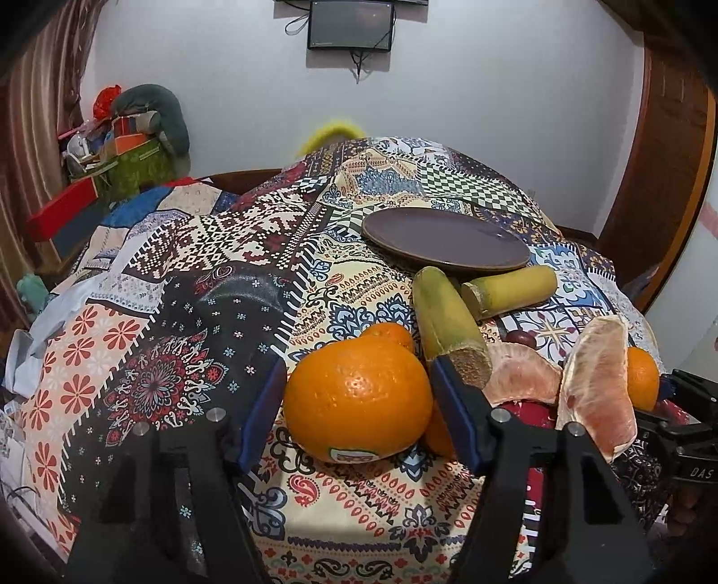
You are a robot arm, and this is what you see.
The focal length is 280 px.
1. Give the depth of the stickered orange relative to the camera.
The stickered orange appears at a camera distance of 9.5 centimeters.
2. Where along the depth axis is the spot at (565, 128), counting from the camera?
The spot at (565, 128) has a depth from the camera of 116.1 centimeters.
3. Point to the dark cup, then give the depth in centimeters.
I don't see the dark cup anywhere in the frame.
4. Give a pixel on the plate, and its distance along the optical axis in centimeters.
(444, 240), 30.5 centimeters
